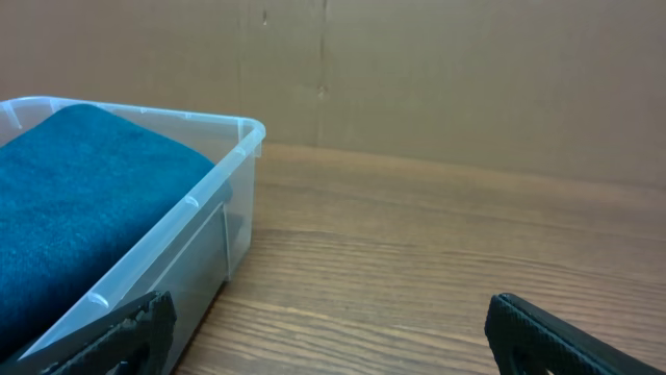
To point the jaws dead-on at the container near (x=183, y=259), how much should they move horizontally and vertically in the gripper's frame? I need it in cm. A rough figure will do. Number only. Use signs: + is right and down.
[-9, 5]
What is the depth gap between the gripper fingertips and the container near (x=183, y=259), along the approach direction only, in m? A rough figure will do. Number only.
0.09
